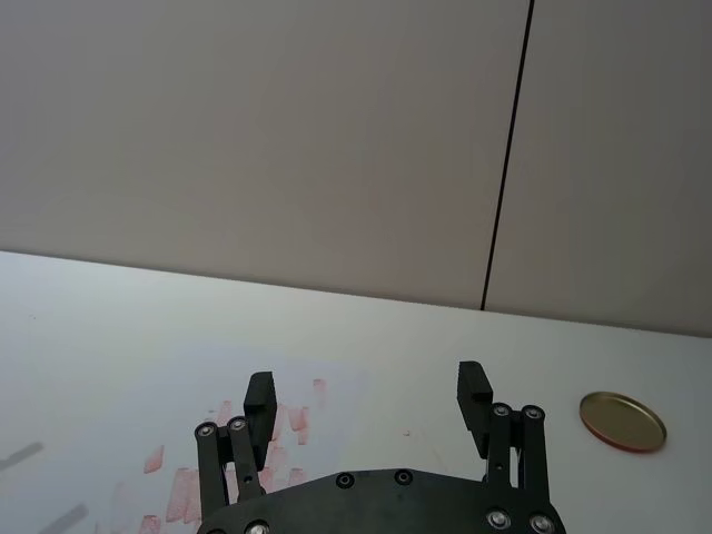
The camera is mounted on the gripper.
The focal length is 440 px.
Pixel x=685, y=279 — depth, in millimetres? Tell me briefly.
Pixel x=685, y=279 has a depth from the camera of 448 mm.

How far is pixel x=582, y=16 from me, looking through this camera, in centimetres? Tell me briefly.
The range from the camera to pixel x=582, y=16 is 37.0 cm.

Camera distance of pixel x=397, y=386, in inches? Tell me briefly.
In camera coordinates, pixel x=397, y=386 has a depth of 16.2 in.

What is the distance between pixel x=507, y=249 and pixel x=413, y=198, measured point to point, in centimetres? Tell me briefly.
The distance of pixel x=507, y=249 from pixel x=413, y=198 is about 11.8 cm.

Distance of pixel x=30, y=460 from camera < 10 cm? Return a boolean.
false

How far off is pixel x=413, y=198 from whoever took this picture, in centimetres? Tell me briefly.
The estimated depth of pixel x=413, y=198 from the camera is 47.9 cm.

